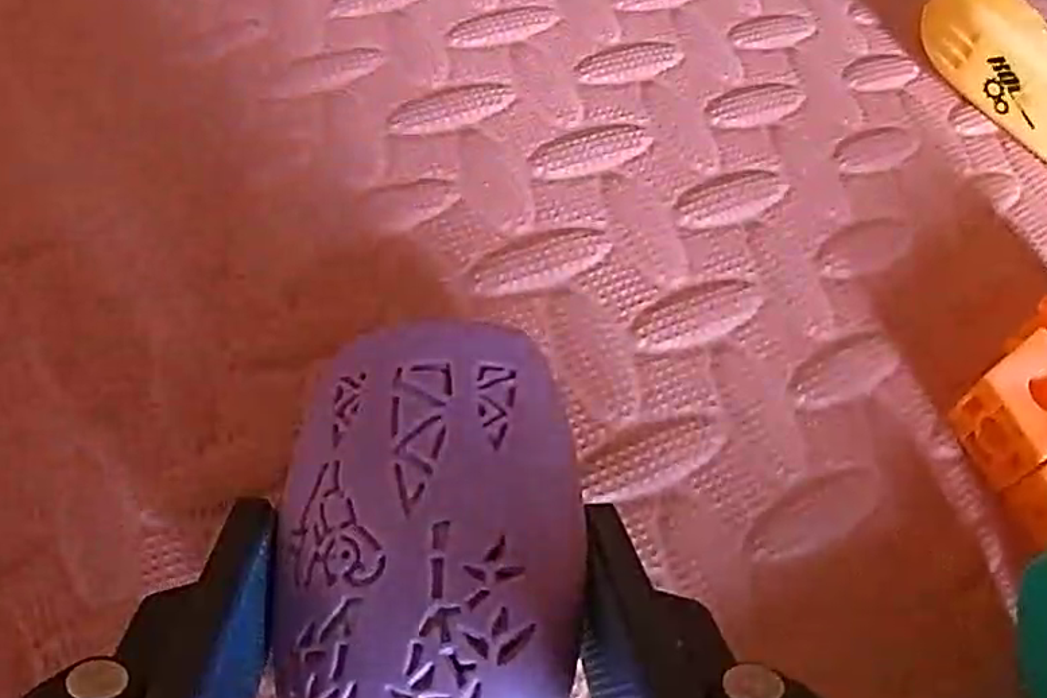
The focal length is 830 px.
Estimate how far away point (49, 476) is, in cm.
13.1
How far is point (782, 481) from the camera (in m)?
0.131
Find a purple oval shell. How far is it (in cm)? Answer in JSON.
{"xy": [429, 593], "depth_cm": 9.5}
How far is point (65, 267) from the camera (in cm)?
15.4
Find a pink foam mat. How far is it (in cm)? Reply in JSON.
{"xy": [307, 14], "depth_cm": 19.4}
